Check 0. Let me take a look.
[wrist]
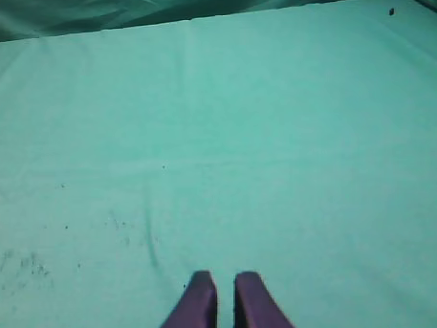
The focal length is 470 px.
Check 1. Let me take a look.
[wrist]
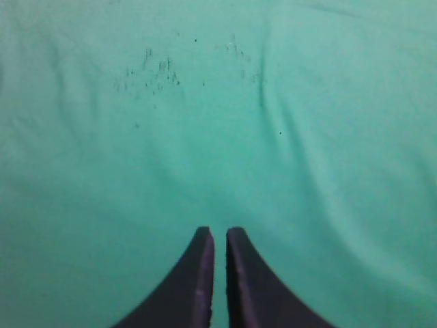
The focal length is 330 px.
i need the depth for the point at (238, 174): ~10.7 in
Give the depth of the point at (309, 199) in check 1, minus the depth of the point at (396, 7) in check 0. -14.0 in
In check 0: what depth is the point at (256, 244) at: ~12.7 in
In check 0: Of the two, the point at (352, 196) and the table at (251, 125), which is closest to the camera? the point at (352, 196)
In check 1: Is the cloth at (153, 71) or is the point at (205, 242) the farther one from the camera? the cloth at (153, 71)
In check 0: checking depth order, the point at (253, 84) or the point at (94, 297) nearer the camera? the point at (94, 297)
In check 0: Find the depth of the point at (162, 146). ~16.9 in
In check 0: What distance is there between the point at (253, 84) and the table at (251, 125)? ~3.2 in
